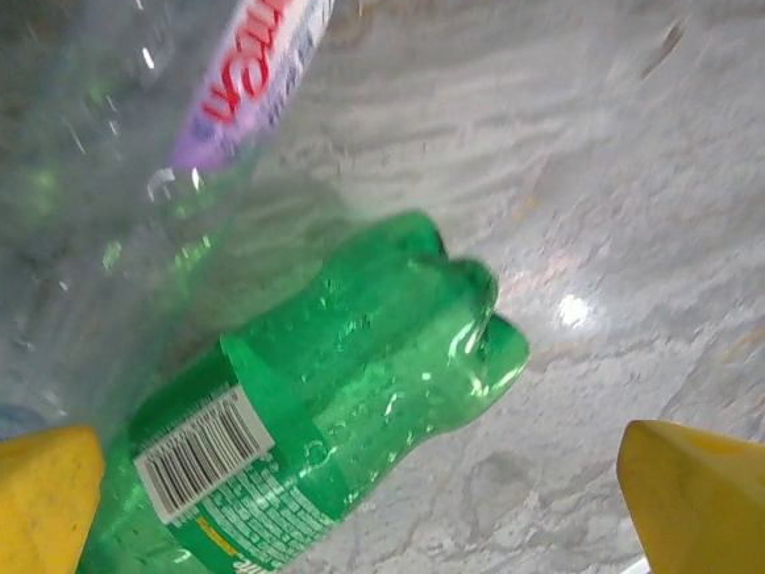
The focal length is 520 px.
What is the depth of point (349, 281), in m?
0.136
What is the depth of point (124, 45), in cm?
11.1
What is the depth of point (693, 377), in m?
0.218
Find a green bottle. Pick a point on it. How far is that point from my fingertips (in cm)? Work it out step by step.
Where the fingertips would meet: pixel (357, 453), depth ≈ 9.3 cm
Green bottle: pixel (254, 452), depth ≈ 11.9 cm
Forward = object depth - fingertip depth = 11.9 - 9.3 = 2.6 cm
Right of the fingertips ≈ -2.3 cm
Down from the fingertips ≈ 1.0 cm
Straight-line distance = sqrt(forward^2 + right^2 + down^2) = sqrt(2.6^2 + (-2.3)^2 + 1.0^2) = 3.6 cm
